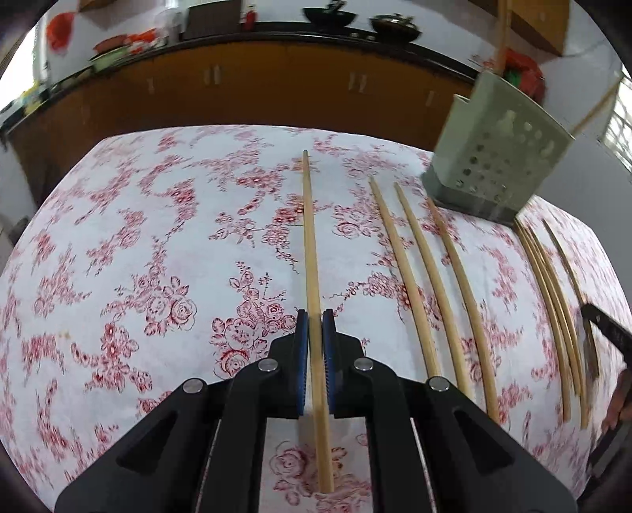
<question>distance camera the pale green perforated utensil holder @ (x=498, y=157)
Use a full sentence.</question>
<answer>The scene depth at the pale green perforated utensil holder @ (x=498, y=157) is 16.2 cm.</answer>
<question>In this picture, how far from the camera is point (x=321, y=229)? Use a full sentence.</question>
<answer>From where the picture was taken, point (x=321, y=229) is about 17.4 cm away.</answer>
<question>which one closer to camera, point (x=382, y=123) or point (x=430, y=271)? Use a full sentence.</question>
<answer>Out of point (x=382, y=123) and point (x=430, y=271), closest to the camera is point (x=430, y=271).</answer>
